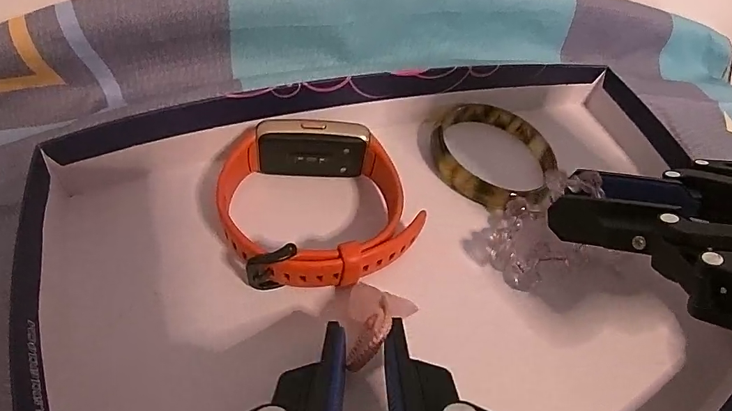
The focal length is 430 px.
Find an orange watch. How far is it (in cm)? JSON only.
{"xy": [297, 147], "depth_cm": 15.6}
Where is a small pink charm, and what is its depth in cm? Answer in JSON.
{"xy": [375, 308], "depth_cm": 12.7}
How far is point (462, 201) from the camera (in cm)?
17.4
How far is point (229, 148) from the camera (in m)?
0.16
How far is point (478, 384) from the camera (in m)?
0.13
